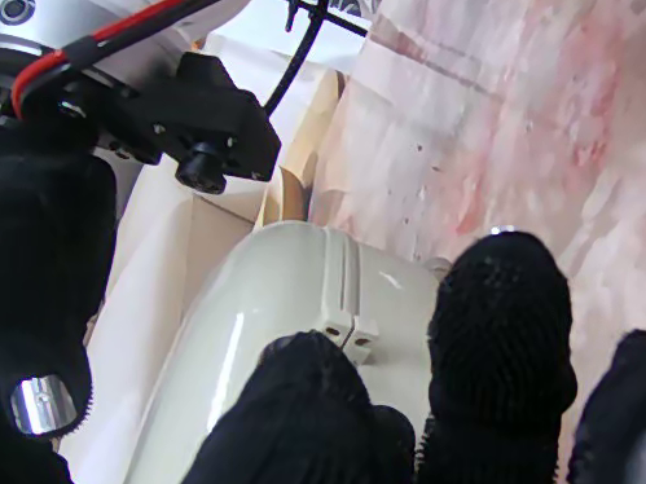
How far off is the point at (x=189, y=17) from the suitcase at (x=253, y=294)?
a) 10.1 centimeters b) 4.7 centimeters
a
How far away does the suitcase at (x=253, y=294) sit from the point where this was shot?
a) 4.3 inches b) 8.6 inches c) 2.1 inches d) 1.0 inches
b
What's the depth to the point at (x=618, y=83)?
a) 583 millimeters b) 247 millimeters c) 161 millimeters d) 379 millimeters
b
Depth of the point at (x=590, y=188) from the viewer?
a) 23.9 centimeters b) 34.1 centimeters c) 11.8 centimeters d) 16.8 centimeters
a
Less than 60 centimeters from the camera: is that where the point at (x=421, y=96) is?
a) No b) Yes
b
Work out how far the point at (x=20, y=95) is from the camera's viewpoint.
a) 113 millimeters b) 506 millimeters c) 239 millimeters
c
